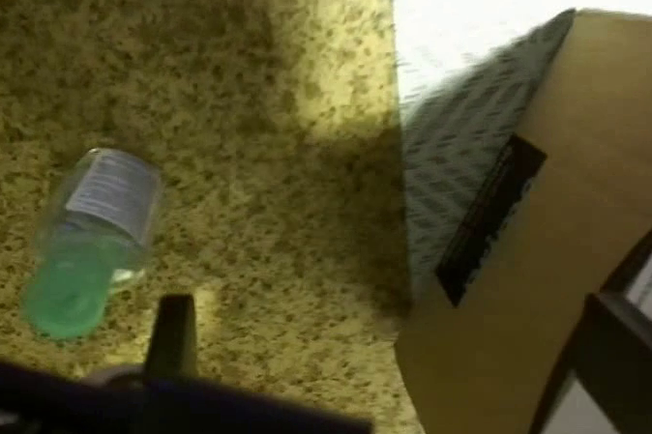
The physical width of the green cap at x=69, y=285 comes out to 2.3 centimeters.
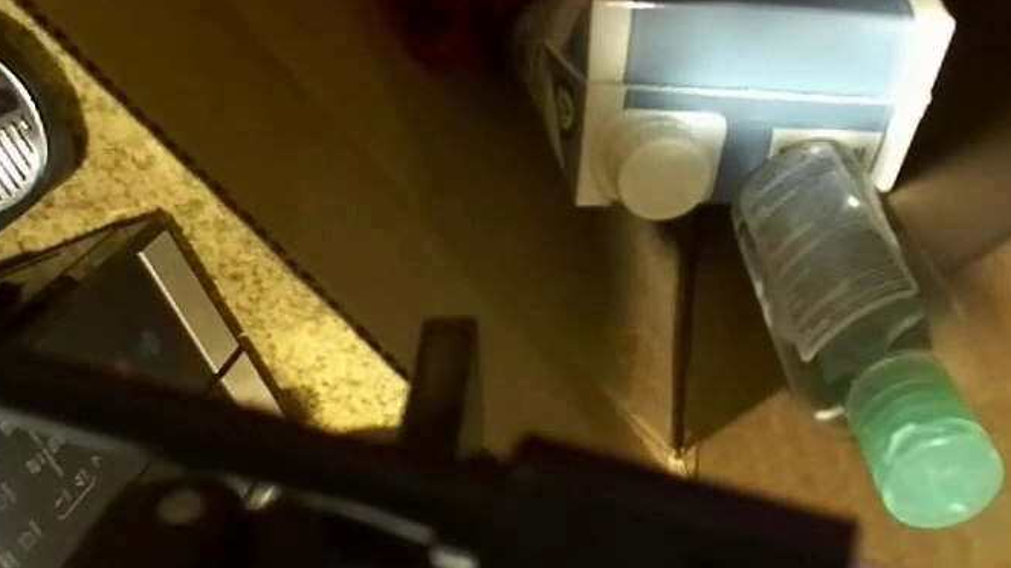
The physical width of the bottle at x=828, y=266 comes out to 3.2 centimeters.
